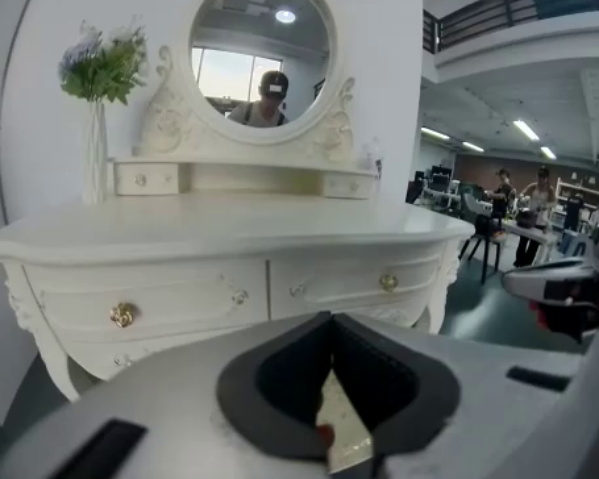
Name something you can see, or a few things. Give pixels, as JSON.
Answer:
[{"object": "oval mirror", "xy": [263, 42]}]

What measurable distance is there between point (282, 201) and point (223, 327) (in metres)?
0.289

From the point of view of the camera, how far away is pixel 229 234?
9.75 inches

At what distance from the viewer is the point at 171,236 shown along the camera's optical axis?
0.233 metres

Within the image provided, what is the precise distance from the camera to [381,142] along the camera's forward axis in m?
0.661

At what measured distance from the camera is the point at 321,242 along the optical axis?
10.56 inches

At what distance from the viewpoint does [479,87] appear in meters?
1.736

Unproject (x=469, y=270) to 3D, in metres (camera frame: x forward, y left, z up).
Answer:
(1.558, -1.678, -0.364)

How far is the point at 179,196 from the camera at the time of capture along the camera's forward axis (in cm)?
42.9

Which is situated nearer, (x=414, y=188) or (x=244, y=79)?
(x=244, y=79)

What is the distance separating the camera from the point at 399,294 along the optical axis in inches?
13.26

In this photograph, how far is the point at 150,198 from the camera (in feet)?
1.315

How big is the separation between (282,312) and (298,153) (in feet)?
1.553

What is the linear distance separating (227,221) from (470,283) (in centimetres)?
196.0

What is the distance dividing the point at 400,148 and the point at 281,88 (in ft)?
1.748

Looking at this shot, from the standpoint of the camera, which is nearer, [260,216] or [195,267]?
[195,267]

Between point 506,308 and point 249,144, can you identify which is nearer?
point 249,144

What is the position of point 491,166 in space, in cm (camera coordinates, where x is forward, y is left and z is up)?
(336.1, -480.5, 175.4)
